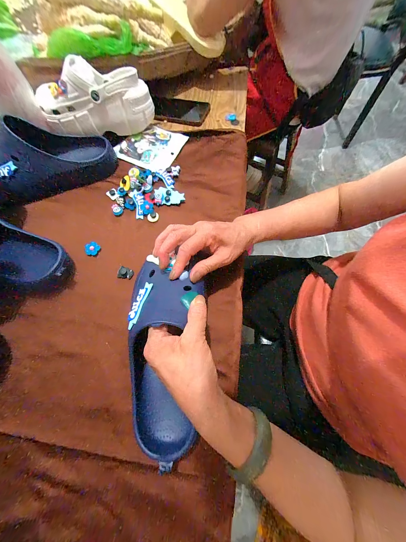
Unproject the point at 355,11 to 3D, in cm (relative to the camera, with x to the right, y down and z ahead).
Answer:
(34.1, -58.0, 45.2)

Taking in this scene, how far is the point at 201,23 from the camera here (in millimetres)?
513

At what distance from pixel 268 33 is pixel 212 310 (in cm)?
67.9

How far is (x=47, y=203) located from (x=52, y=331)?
0.866 ft

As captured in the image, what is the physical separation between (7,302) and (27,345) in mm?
73

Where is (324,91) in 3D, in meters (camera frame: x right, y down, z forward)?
(0.360, -0.532, 0.602)

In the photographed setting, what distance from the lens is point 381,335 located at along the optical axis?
20.7 centimetres

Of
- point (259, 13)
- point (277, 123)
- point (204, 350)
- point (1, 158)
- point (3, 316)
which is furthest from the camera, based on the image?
point (277, 123)

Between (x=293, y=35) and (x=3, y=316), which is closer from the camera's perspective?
(x=3, y=316)

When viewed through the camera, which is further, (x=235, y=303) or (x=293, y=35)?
(x=293, y=35)

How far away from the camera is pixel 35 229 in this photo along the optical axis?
1.341ft

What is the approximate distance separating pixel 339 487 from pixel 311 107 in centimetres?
88.0

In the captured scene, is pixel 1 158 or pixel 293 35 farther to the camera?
pixel 293 35

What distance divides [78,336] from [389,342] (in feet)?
1.292

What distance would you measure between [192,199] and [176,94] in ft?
1.112

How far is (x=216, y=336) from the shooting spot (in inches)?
11.65

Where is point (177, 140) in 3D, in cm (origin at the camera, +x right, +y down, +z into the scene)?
(-5.6, -28.6, 44.6)

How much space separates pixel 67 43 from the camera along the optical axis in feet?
1.287

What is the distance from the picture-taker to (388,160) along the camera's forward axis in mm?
1324

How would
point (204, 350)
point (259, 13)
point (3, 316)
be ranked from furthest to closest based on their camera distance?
point (259, 13)
point (3, 316)
point (204, 350)

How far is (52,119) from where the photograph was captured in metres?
0.425

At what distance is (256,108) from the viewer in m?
0.621

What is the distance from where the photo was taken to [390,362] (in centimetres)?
19.4
